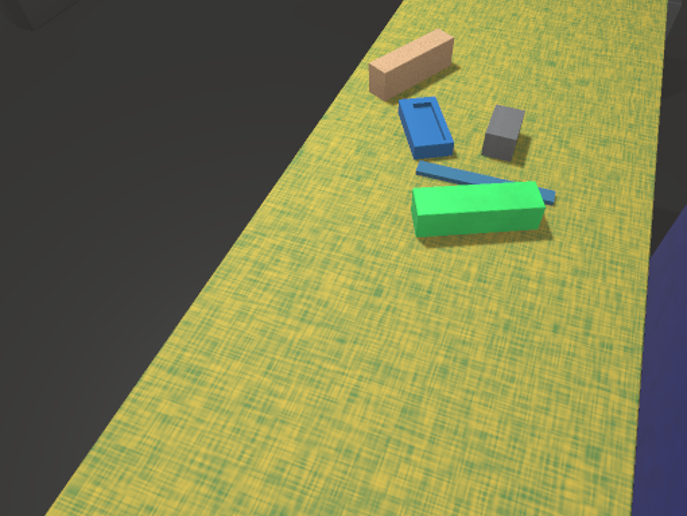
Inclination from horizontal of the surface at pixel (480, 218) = 89°
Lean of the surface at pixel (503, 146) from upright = 0°
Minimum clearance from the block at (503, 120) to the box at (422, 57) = 15.9 cm
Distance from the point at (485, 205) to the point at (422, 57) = 34.1 cm
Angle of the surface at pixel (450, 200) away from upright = 90°
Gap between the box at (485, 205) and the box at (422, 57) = 24.9 cm
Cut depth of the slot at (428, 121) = 0.8 cm
